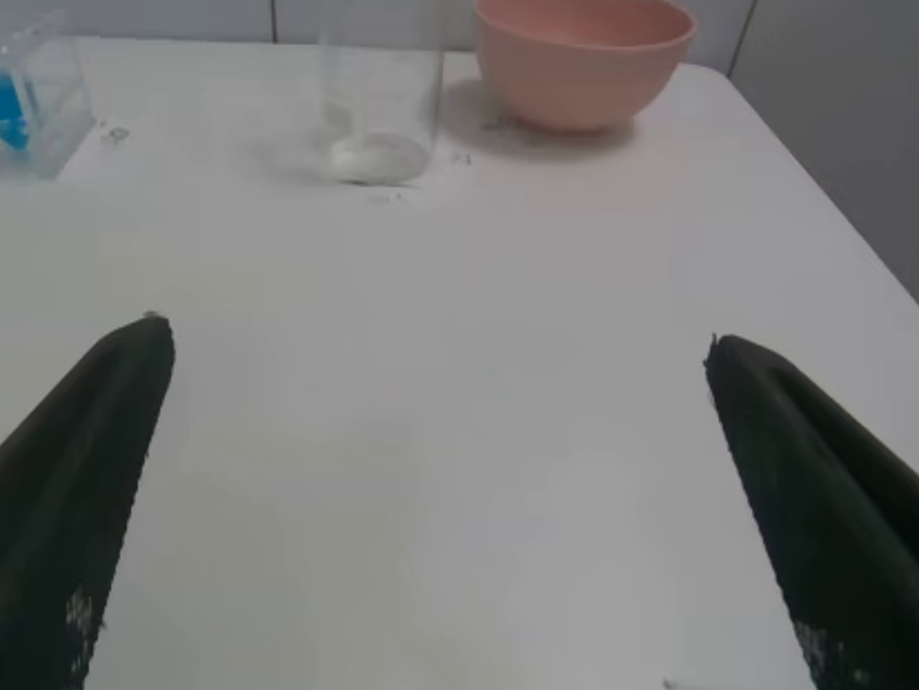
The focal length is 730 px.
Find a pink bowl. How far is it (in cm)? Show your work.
Location: (604, 52)
Edges: (479, 56), (684, 56)
Span in the image = 684 - 479 = 205 px
Physical span: about 12.8 cm
Depth = focal length * physical span / span in the image = 730 * 12.8 / 205 = 45.6 cm
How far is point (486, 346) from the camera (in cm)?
33.6
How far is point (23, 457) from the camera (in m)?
0.087
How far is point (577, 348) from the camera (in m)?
0.339
